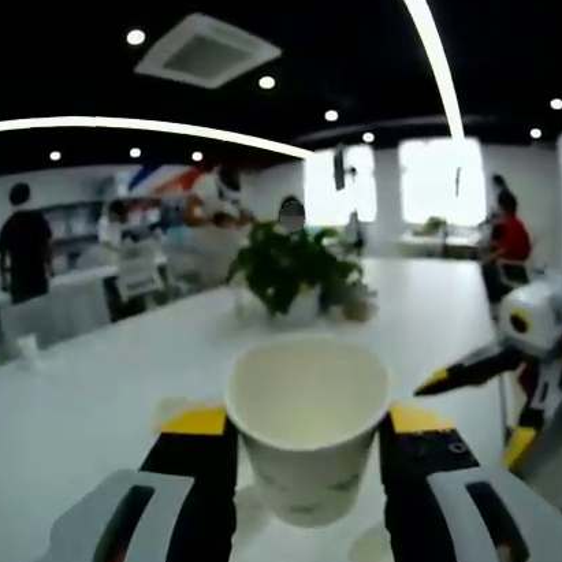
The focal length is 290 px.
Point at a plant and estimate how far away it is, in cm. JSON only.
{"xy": [281, 263], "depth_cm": 81.0}
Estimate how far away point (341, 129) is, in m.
4.966
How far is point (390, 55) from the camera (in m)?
2.615
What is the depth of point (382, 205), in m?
5.594
